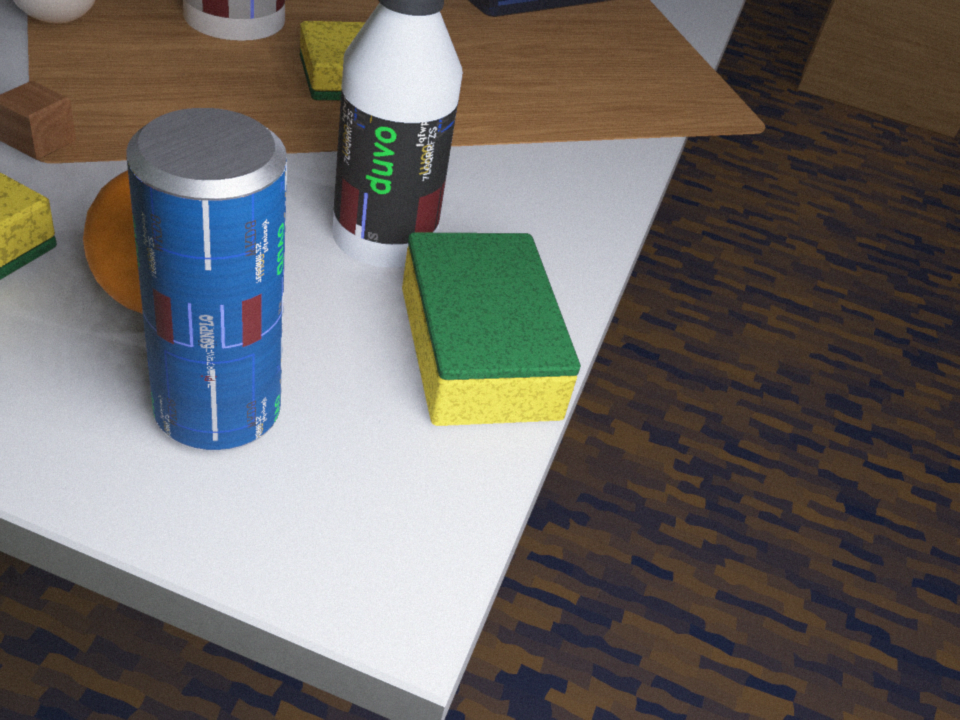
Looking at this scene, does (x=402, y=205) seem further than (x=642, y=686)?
No

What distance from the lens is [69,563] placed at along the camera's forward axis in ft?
1.250

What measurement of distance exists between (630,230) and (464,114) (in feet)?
0.466

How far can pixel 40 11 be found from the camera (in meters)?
0.616

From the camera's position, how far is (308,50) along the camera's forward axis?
24.40 inches

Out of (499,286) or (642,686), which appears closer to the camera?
(499,286)

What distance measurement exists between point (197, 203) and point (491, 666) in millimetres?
878

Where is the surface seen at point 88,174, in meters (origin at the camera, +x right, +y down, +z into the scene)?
(-0.210, -0.100, 0.534)

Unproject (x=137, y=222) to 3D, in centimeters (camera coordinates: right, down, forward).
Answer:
(-11.8, -4.7, 34.2)

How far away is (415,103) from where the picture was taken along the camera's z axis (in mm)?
452

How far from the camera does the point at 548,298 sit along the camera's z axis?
0.462 metres

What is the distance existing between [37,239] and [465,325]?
21.1 cm

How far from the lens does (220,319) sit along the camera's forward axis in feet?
1.178

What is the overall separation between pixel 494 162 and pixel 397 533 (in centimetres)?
28.4

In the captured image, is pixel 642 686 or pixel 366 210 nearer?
pixel 366 210

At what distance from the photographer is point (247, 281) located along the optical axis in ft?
1.158

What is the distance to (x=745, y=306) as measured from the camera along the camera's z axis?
1.646 m
